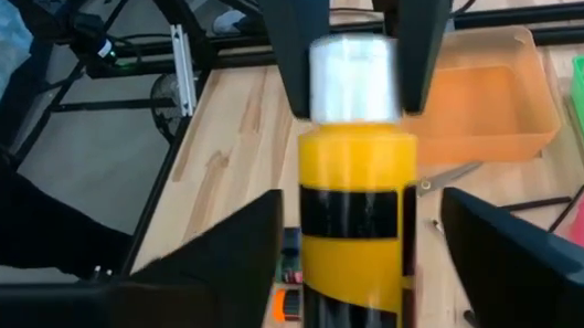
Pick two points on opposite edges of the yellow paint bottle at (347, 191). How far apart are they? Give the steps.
Physical size: about 3.0 cm
Edge pixels: (300, 191), (414, 191)
Apparent size = 414 - 300 = 114 px
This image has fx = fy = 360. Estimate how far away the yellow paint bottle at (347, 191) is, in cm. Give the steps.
Depth = focal length * physical size / apparent size = 360 * 3.0 / 114 = 9.5 cm
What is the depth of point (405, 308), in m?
0.092
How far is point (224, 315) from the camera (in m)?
0.063
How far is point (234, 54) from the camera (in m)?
0.679
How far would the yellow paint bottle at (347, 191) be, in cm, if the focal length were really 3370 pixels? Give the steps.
Depth = focal length * physical size / apparent size = 3370 * 3.0 / 114 = 88.7 cm
